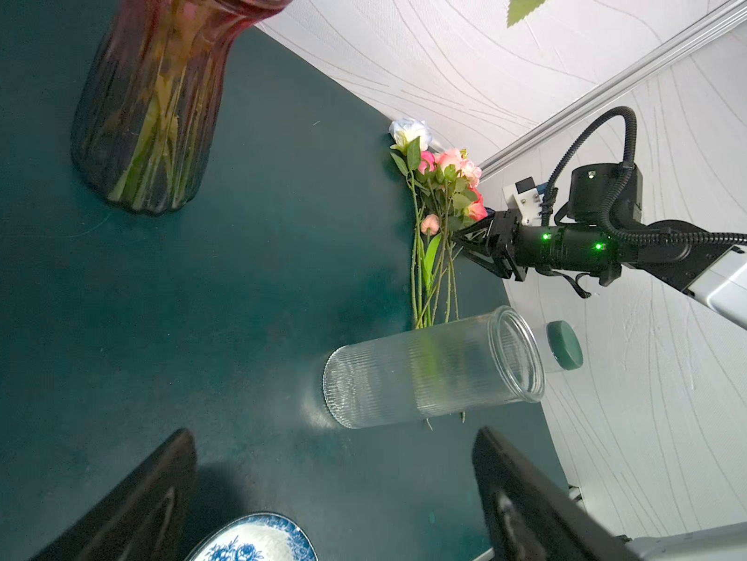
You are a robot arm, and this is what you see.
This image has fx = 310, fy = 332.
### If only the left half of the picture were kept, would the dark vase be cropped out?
no

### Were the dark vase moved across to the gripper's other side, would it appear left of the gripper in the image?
no

